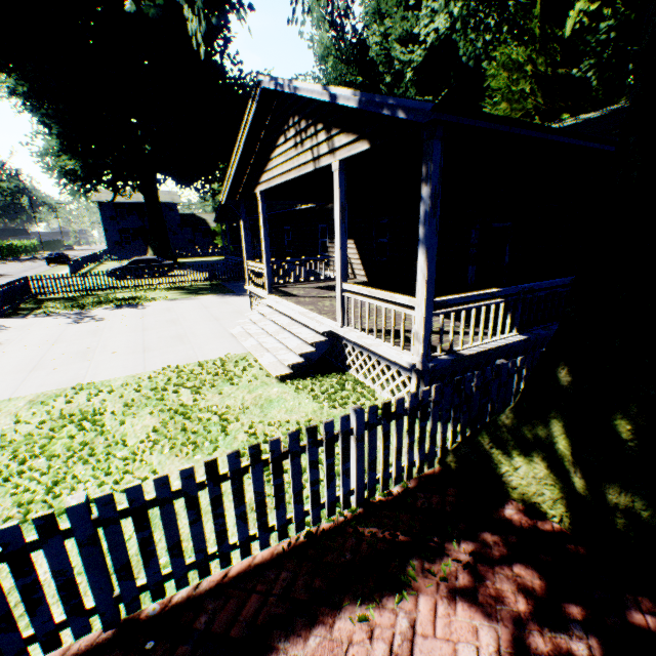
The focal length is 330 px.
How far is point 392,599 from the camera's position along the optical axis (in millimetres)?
2922

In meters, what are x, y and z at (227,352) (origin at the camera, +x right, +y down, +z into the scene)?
(-2.83, 0.67, 9.19)

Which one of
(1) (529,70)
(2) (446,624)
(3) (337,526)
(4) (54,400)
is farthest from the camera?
(1) (529,70)

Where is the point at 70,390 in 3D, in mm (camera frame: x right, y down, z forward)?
(-5624, 1353, 7156)

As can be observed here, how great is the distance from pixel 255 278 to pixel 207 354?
4678 millimetres

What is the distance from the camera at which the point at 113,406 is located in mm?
6406

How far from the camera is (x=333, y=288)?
1304cm

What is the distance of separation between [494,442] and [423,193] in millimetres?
3447

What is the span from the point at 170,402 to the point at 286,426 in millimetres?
2599

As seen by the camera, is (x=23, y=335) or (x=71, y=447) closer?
(x=71, y=447)

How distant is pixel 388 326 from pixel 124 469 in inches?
223

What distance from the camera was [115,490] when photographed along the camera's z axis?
425cm

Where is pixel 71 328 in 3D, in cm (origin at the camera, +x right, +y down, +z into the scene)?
(-945, 2, 1208)

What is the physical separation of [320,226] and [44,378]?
1359cm

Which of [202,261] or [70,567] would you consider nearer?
[70,567]

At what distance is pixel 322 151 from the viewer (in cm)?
690

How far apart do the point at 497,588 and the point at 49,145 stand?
47007mm

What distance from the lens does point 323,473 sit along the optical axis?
448 centimetres

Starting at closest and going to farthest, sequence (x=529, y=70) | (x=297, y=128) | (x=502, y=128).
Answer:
(x=502, y=128) → (x=297, y=128) → (x=529, y=70)

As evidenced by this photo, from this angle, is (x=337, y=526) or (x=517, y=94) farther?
(x=517, y=94)

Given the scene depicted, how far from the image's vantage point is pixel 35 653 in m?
2.61

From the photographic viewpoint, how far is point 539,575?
3084mm

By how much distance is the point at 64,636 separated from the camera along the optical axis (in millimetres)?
2721
